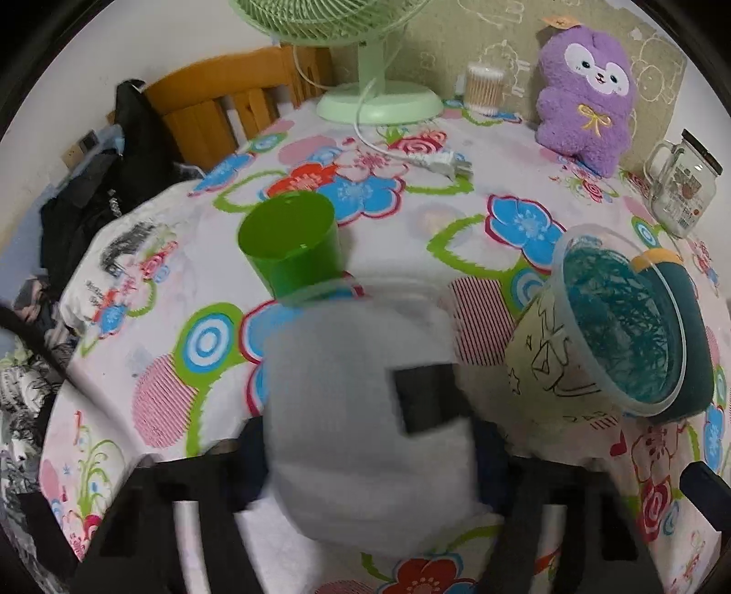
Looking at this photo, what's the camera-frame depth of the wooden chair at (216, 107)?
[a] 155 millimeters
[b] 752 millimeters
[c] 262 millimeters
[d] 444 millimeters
d

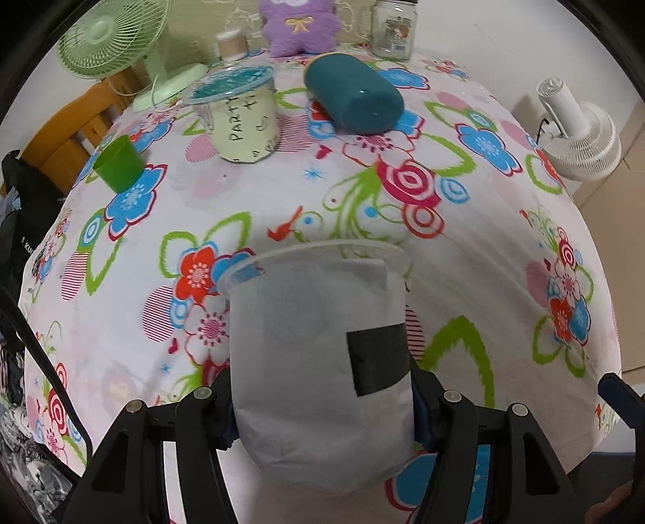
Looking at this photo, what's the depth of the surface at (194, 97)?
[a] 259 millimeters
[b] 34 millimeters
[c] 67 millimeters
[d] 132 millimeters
d

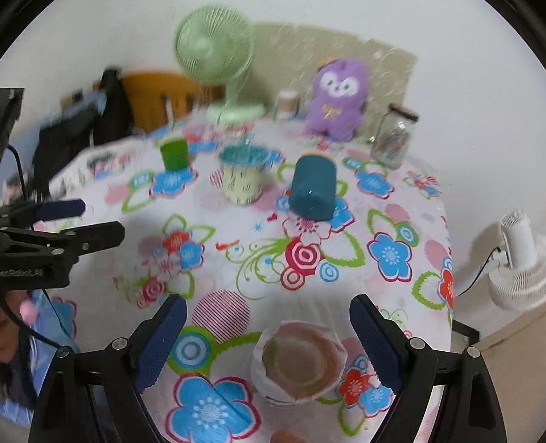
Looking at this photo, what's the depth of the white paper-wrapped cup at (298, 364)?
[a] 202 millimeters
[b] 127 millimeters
b

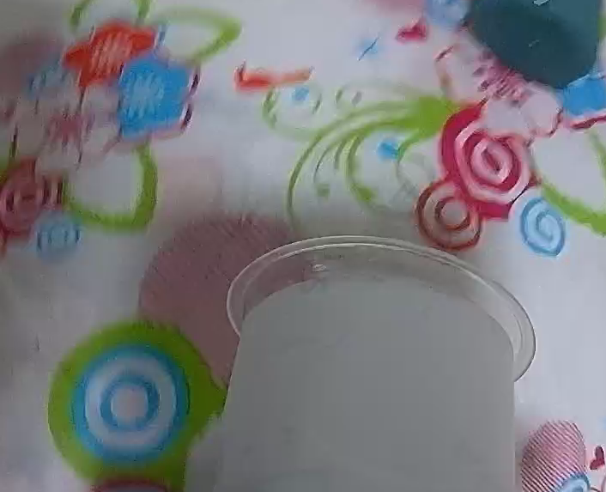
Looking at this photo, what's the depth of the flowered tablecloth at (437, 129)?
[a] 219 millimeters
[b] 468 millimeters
a

